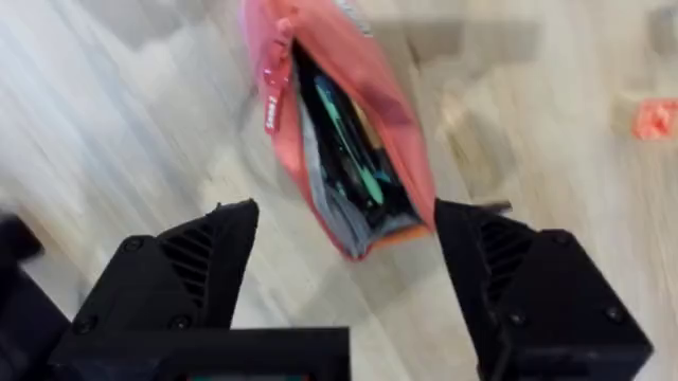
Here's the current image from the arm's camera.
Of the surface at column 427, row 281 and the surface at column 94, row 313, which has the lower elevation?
The surface at column 427, row 281.
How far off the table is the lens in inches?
About 13.1 inches.
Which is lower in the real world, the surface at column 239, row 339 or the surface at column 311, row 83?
The surface at column 311, row 83.
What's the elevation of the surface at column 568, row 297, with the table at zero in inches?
About 10.1 inches.
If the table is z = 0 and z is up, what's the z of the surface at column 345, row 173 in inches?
About 1.1 inches.
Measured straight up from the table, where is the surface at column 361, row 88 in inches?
About 3.4 inches.
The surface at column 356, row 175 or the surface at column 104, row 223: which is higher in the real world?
The surface at column 356, row 175.
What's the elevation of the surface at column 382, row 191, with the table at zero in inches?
About 1.2 inches.
